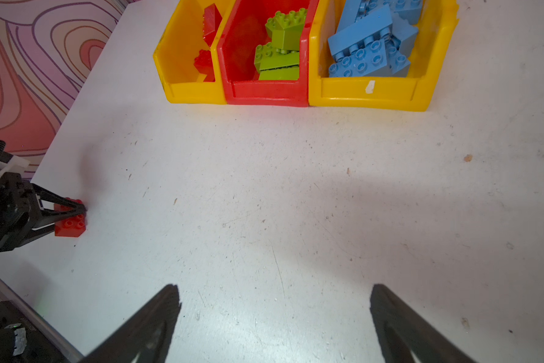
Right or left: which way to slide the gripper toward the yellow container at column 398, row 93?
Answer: right
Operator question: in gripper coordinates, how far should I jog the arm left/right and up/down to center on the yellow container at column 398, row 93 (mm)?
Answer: right: 128 millimetres, up: 66 millimetres
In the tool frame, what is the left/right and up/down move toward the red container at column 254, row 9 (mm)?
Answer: left: 23 millimetres, up: 159 millimetres
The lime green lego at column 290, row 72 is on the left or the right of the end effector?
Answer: right
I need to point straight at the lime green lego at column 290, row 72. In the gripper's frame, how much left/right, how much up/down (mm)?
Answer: right: 27 millimetres, up: 81 millimetres
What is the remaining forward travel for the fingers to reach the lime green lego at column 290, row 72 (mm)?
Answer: 230 millimetres
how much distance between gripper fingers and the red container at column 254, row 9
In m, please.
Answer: 0.352 metres
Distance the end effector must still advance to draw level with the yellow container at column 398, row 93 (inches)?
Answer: 6.1 inches
